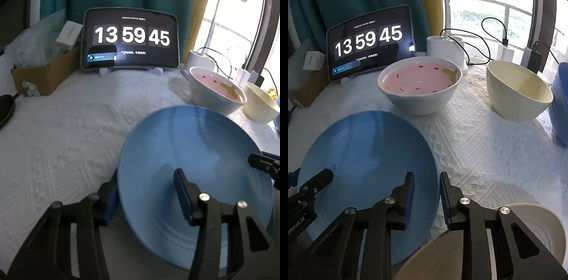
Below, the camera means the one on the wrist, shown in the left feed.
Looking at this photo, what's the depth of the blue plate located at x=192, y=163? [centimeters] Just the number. 13.9
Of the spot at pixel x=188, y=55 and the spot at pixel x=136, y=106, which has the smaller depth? spot at pixel x=136, y=106
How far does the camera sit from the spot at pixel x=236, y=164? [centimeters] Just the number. 13.9
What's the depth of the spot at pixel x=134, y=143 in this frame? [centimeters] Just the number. 12.5
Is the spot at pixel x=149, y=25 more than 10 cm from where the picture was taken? Yes
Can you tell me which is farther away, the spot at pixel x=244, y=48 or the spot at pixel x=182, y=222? spot at pixel x=244, y=48
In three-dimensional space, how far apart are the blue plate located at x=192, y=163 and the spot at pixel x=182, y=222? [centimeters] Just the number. 6.7
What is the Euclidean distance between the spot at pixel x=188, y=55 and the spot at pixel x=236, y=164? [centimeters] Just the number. 30.6
